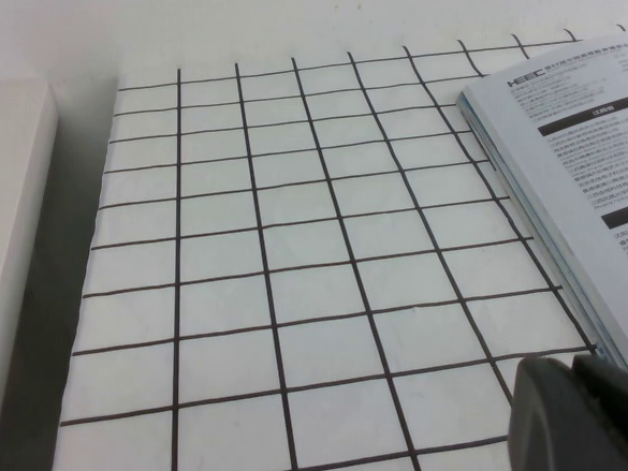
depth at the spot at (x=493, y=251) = 366 millimetres
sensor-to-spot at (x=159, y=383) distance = 303 millimetres
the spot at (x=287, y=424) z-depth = 284 millimetres
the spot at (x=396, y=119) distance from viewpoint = 484 millimetres
